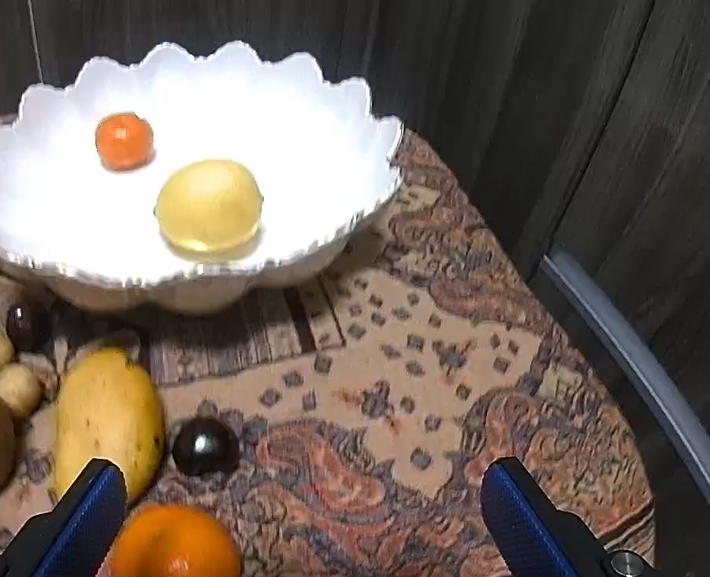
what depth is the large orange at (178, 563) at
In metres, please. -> Around 0.136 metres.
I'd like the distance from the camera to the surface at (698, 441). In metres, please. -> Around 0.325 metres.
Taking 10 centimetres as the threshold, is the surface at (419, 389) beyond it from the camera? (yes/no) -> Yes.
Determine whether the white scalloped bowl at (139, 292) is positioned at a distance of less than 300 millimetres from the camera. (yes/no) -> Yes.
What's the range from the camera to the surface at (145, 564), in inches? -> Around 5.3 inches.
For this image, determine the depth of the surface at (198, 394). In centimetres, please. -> Around 22.6 centimetres.
